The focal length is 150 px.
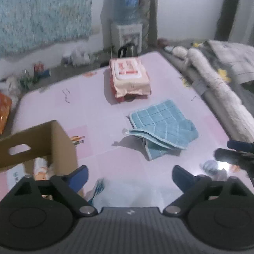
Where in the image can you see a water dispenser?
[129,29]

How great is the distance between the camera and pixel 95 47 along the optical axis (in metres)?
1.51

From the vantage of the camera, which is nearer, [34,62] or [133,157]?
[133,157]

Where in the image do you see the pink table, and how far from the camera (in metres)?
(93, 109), 0.428 metres

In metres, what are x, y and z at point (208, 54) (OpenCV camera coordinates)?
(0.319, -0.290, 0.467)

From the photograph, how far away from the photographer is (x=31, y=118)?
43.9cm

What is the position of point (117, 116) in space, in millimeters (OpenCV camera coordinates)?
(-25, -30, 409)

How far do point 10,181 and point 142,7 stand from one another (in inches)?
65.72

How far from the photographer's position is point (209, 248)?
0.03 meters

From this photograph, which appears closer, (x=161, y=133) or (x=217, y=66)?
(x=161, y=133)

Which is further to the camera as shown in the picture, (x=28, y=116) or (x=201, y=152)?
(x=28, y=116)

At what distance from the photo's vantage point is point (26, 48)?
1123mm

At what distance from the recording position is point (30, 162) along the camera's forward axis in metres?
0.33

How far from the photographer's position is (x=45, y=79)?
1.36m

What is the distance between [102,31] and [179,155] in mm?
1604

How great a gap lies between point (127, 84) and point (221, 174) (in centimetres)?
35.3

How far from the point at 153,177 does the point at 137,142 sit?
94 millimetres

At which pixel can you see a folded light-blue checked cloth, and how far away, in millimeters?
(163, 128), 362 millimeters

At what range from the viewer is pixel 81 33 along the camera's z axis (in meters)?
1.30

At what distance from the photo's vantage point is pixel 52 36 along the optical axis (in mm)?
1176

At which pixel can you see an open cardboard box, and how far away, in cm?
(25, 148), 32.2 cm
